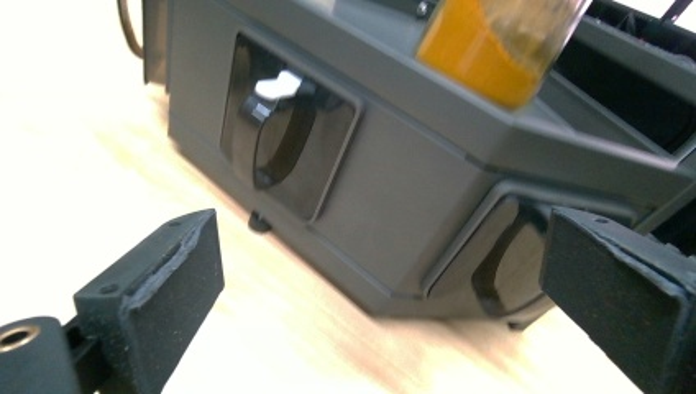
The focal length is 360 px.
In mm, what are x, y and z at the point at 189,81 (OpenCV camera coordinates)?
(-94, -69, 212)

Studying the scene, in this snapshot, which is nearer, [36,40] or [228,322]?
[228,322]

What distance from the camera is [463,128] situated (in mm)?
133

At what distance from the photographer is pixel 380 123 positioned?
151mm

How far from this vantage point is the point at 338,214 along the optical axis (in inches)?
7.18

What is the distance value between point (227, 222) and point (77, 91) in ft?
0.494

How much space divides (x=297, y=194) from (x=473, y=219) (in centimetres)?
8.9

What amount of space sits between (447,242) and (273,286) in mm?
95

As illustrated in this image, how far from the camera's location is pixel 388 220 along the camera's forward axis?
0.166 metres

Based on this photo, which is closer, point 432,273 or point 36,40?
point 432,273

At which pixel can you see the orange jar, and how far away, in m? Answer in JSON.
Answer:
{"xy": [493, 41], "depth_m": 0.152}

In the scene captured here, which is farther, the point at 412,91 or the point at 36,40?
the point at 36,40

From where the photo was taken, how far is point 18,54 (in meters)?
0.250

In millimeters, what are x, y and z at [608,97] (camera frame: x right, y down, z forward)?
(678, -257, 921)

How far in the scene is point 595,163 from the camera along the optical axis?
0.149m

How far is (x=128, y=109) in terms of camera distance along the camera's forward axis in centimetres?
25.3

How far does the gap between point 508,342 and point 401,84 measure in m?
0.177

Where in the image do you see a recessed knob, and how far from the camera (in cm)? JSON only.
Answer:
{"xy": [274, 115], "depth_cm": 16.2}

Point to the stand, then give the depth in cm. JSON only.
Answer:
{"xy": [394, 189], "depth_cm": 15.9}

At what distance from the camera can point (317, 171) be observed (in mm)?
176
